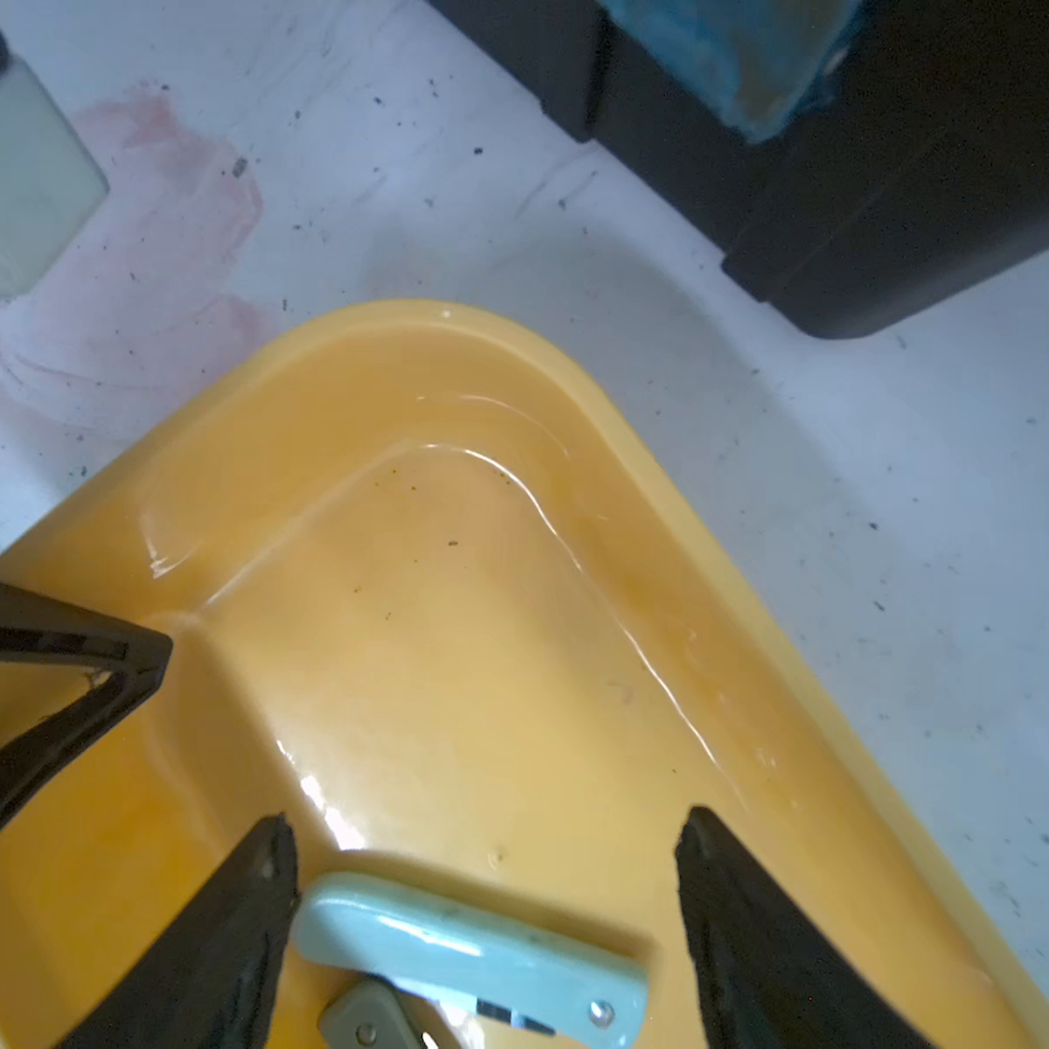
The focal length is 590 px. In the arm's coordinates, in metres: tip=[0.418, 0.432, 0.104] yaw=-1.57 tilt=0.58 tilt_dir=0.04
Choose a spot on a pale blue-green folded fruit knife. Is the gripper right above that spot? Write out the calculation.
Pale blue-green folded fruit knife: at (465, 954)
Spot straight below the gripper: (487, 737)
Gap right in the picture ≈ -0.005 m
Gap up in the picture ≈ -0.052 m
Picture right, in the arm's axes = (cos(yaw), sin(yaw)) = (cos(-1.57), sin(-1.57)) = (0.001, -1.000)
Picture up, in the arm's axes = (-sin(yaw), cos(yaw)) = (1.000, 0.001)
Move = gap right × picture right + gap up × picture up = -0.005 × (0.001, -1.000) + (-0.052) × (1.000, 0.001) = (-0.052, 0.005) m
New position = tip + move = (0.418, 0.432) + (-0.052, 0.005) = (0.366, 0.437) m
Distance to move = √((-0.052)² + 0.005²) = 0.052 m
Lined up (within 0.02 m)? 0.052 ≥ 0.02, so no
